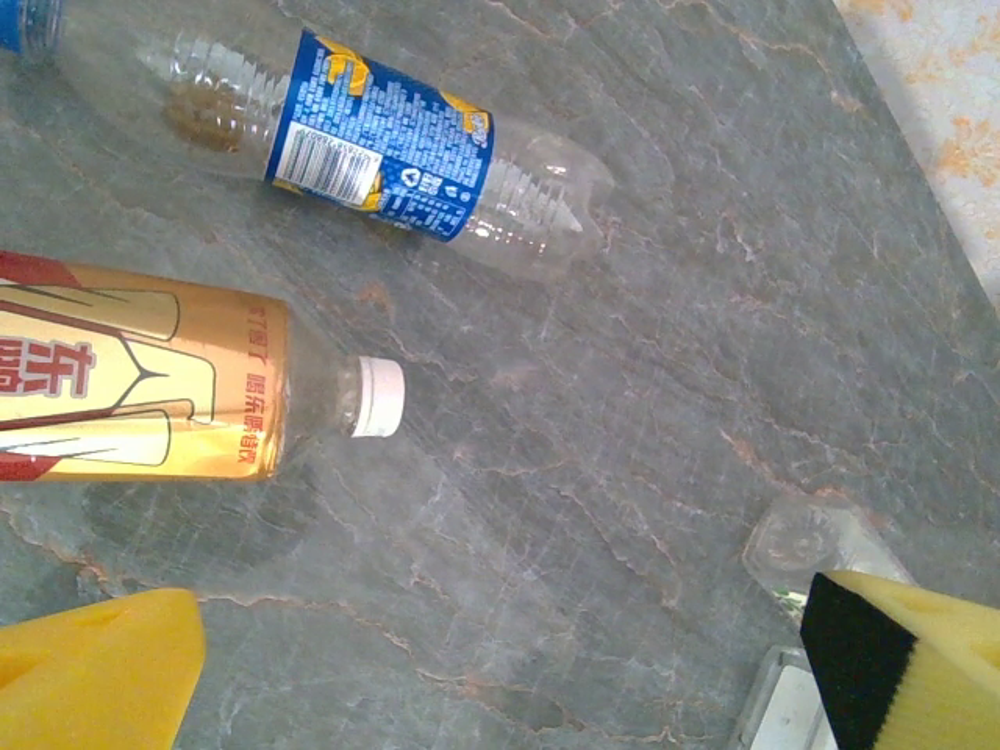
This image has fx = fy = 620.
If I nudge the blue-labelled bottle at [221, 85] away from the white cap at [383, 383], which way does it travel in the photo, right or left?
left
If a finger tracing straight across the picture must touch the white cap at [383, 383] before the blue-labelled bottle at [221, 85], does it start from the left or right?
right
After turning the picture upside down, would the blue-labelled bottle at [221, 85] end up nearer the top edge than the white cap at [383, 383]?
no
